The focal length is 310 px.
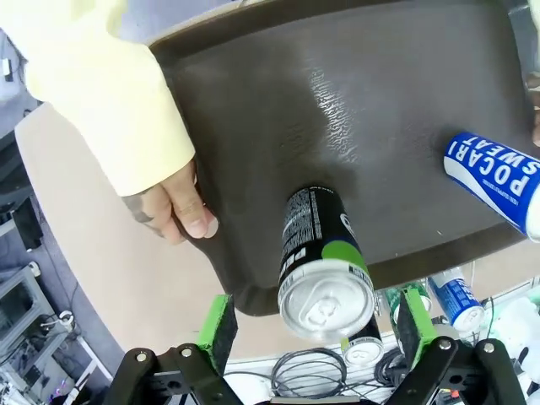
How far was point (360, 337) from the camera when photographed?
355 mm

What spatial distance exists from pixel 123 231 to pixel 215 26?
394 millimetres

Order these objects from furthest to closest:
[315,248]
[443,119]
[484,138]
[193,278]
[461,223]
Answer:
[193,278] > [461,223] > [443,119] > [484,138] > [315,248]

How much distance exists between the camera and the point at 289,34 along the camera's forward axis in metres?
0.231

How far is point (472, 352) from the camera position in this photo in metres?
0.081

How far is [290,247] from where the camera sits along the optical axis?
0.653 ft

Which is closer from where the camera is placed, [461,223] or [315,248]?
[315,248]

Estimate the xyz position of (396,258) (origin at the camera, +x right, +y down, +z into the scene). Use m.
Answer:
(0.132, 0.054, 0.298)

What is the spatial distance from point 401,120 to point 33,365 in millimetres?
2383

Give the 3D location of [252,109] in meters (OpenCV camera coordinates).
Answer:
(-0.015, -0.085, 0.259)

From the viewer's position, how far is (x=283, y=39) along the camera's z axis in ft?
0.766

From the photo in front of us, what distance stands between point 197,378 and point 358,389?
916 millimetres

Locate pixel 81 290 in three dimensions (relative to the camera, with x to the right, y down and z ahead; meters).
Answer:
(-1.285, 0.575, 1.761)

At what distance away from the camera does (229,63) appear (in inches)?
9.68

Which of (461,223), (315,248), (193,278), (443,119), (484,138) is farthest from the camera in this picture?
(193,278)

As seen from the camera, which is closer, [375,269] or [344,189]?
[344,189]

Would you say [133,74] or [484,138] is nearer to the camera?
[133,74]

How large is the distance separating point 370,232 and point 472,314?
8.48 inches

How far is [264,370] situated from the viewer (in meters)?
0.780

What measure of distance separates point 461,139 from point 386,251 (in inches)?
5.30

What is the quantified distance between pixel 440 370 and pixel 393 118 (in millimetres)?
224

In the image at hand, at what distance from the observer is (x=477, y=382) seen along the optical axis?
0.073m

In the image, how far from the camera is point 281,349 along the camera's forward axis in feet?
1.833
